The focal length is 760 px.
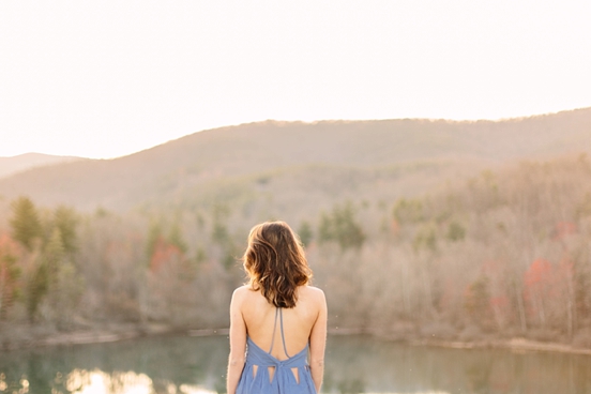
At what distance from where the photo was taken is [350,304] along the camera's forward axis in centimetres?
3810

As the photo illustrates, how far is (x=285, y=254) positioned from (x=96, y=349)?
32.2 meters

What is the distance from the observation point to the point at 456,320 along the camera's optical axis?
1365 inches

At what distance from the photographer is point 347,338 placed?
115 ft

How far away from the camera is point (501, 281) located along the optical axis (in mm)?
34227

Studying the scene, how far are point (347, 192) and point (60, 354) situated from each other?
50455 millimetres

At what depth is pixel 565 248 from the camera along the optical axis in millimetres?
34565

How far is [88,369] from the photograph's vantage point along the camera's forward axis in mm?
27801

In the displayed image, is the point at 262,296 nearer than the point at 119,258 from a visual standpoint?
Yes

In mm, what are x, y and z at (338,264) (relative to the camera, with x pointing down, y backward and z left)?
(3678, -40850, -2341)

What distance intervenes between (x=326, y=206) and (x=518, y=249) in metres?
32.0

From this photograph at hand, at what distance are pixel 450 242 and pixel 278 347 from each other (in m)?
39.0

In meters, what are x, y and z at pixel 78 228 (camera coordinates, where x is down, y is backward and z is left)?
(1.79, -42.42, 12.27)

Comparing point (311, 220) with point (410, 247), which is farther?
point (311, 220)

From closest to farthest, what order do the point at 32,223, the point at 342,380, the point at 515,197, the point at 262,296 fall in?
the point at 262,296 < the point at 342,380 < the point at 32,223 < the point at 515,197

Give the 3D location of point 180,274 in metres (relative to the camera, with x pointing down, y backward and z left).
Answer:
(4.22, -40.87, 6.26)

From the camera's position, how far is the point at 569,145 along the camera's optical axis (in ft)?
213

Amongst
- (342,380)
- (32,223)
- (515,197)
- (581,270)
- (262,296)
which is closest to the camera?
(262,296)

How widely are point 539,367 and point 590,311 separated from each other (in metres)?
5.83

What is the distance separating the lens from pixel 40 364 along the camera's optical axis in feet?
94.4

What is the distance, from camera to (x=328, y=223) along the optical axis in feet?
152

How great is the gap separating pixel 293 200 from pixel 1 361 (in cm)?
4360
